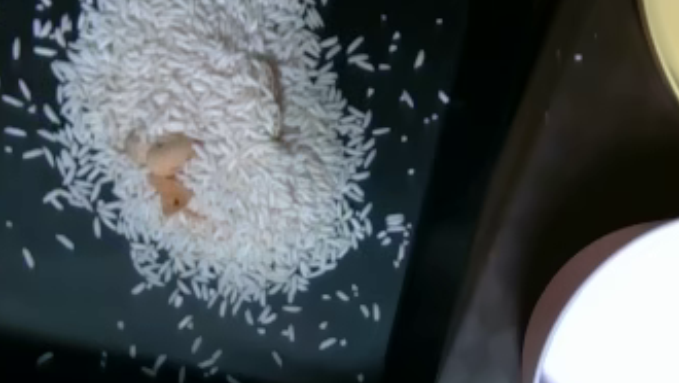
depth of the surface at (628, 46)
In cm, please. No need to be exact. ~23 cm.
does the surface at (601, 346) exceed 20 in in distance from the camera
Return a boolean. False
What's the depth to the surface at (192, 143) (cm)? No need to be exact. ~21 cm.
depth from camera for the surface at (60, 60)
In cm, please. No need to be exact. ~22 cm.
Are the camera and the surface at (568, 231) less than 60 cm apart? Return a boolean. True
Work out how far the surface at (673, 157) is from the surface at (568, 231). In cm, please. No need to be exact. ~5 cm.
